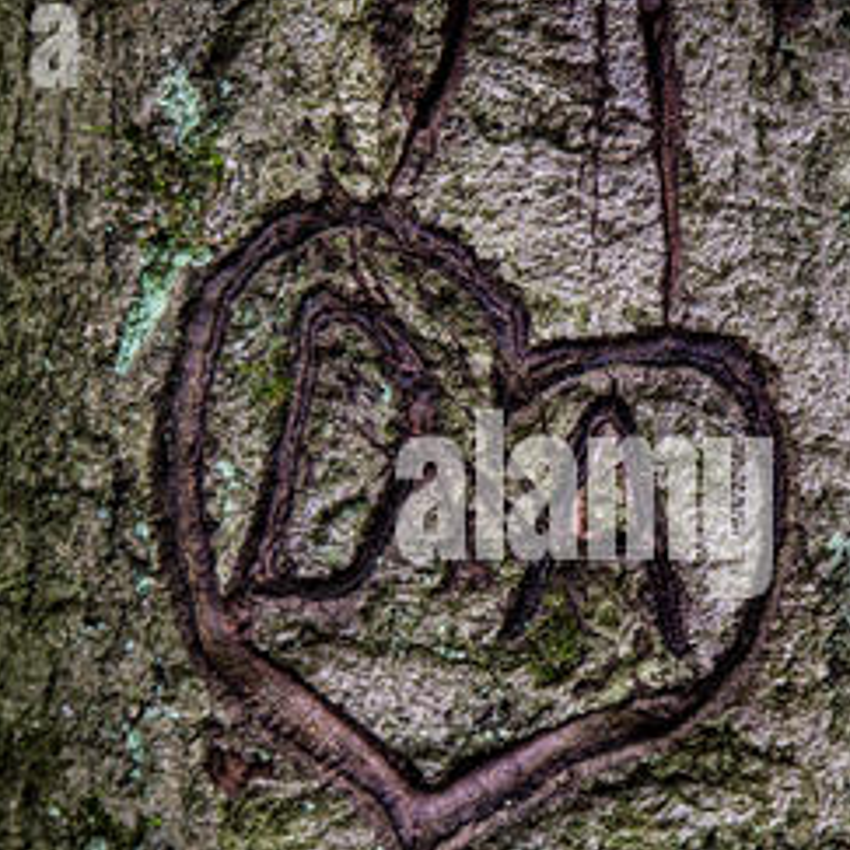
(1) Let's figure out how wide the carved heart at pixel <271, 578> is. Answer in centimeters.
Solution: The physical width of the carved heart at pixel <271, 578> comes out to 17.8 centimeters.
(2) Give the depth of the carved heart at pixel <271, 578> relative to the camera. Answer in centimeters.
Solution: Looking through the camera, the carved heart at pixel <271, 578> is about 52.7 centimeters away.
